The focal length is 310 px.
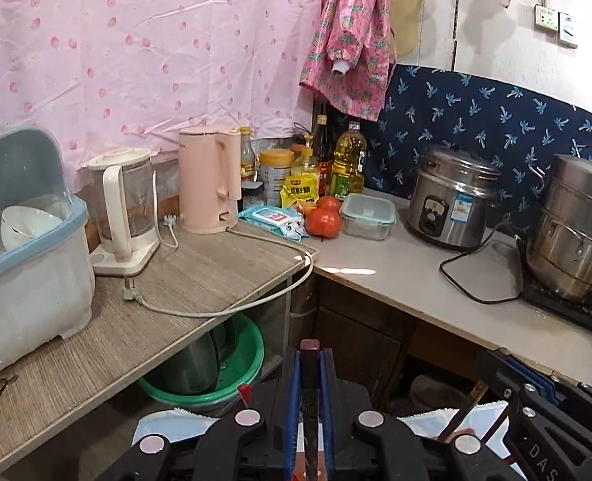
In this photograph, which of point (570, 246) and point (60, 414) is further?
point (570, 246)

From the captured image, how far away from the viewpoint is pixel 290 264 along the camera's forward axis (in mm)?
631

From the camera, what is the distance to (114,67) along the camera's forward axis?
1.673ft

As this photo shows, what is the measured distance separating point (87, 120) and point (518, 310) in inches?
40.42

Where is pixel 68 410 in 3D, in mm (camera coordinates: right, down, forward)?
(-297, 204, 276)

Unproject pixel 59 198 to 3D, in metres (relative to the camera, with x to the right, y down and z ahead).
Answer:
(-0.402, -0.084, 0.419)

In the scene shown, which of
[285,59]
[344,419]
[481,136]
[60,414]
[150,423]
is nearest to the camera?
[344,419]

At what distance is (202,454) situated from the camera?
0.058 meters

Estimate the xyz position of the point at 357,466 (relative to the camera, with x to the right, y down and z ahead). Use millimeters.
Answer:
(14, 53, 59)

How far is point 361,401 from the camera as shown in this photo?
0.279 feet

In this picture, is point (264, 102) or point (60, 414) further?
point (264, 102)

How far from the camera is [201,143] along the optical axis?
2.092 ft

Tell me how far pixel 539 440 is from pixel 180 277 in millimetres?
579

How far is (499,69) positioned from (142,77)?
1.111 meters

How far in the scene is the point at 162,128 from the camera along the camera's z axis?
0.683 m

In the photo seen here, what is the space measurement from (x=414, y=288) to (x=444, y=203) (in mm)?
269

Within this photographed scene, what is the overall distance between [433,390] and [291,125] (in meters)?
1.031

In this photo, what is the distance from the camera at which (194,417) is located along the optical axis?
0.362 m

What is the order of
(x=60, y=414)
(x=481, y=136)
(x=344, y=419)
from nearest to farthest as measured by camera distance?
(x=344, y=419)
(x=60, y=414)
(x=481, y=136)

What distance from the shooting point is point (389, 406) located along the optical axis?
0.923m

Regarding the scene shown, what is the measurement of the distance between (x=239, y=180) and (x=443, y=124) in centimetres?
72.9

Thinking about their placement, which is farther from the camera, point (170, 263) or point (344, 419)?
point (170, 263)

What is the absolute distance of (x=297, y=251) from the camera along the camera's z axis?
2.240ft
